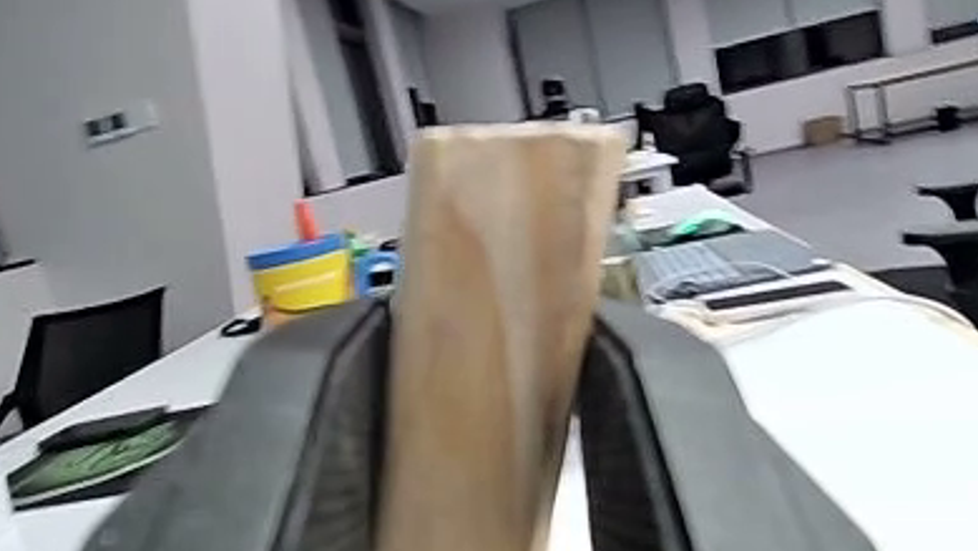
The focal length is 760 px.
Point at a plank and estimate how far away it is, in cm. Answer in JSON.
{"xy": [509, 220], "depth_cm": 8.3}
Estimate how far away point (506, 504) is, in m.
0.089
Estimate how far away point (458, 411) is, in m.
0.087
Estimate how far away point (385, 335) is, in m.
0.091
